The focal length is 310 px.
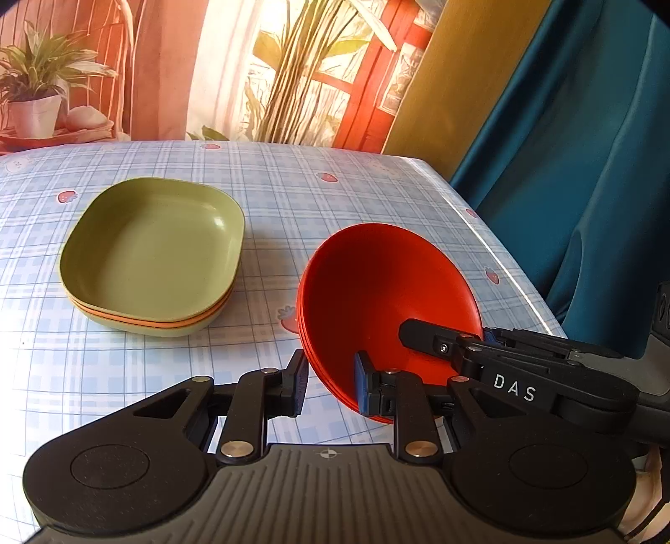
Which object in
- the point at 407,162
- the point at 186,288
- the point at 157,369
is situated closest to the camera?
the point at 157,369

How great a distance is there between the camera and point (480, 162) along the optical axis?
2.101 ft

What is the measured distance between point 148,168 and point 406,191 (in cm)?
37.2

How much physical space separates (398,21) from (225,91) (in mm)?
318

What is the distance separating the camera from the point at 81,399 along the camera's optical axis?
0.146 m

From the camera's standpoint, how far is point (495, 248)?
0.442 m

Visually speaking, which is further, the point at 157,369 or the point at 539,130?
the point at 539,130

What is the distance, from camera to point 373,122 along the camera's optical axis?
1.734ft

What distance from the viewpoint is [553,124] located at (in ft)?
1.275

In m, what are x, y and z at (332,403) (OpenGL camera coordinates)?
(0.002, -0.085, -0.207)

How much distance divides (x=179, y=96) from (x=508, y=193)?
604 mm

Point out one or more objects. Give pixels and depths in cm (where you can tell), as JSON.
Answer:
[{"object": "red bowls", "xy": [390, 301]}, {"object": "teal curtain", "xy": [586, 168], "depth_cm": 32.8}, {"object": "table", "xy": [344, 197], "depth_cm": 39.3}]

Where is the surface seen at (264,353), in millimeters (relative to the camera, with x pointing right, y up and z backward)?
(-47, -53, -220)

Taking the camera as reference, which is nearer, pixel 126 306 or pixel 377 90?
pixel 126 306

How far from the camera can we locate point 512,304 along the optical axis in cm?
36.1

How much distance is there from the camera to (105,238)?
0.217 meters

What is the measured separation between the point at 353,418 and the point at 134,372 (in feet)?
0.504

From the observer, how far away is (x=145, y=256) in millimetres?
233
